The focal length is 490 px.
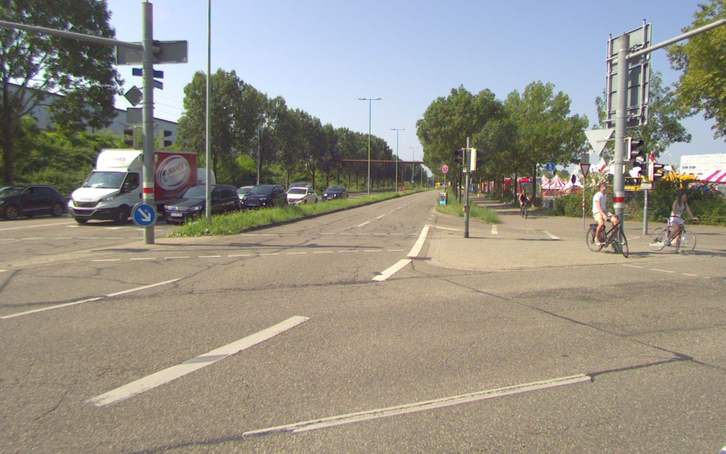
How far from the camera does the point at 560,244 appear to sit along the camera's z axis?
15.6 metres

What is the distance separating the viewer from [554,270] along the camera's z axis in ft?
33.7

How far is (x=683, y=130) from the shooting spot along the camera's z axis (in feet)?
88.8

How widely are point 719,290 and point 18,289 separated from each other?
11.0 m

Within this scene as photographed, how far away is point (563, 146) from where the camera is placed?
3565 cm

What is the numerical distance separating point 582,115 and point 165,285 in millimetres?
36333

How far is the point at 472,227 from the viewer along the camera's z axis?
22593 millimetres

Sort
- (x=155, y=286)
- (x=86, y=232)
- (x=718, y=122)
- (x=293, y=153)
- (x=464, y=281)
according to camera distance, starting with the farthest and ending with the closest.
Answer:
(x=293, y=153) → (x=718, y=122) → (x=86, y=232) → (x=464, y=281) → (x=155, y=286)

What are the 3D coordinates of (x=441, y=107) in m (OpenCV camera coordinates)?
(5.34, -7.86, 33.74)

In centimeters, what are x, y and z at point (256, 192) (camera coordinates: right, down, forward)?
(-603, -190, 2760)

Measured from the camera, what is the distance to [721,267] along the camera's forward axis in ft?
36.5

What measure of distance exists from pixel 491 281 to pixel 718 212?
23220 millimetres

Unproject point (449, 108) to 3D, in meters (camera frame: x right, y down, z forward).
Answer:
(5.93, -7.78, 33.69)

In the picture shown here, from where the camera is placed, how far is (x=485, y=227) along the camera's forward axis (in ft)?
74.2

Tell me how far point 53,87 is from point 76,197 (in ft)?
49.9

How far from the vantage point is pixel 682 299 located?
7.52 meters

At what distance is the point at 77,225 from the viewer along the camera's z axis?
17760 mm

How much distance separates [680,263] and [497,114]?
2260cm

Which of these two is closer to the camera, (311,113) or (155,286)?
(155,286)

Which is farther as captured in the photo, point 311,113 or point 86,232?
point 311,113

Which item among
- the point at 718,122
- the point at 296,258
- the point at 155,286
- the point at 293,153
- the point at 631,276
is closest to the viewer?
the point at 155,286

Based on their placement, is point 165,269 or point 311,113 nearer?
point 165,269

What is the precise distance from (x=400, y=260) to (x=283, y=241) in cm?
454
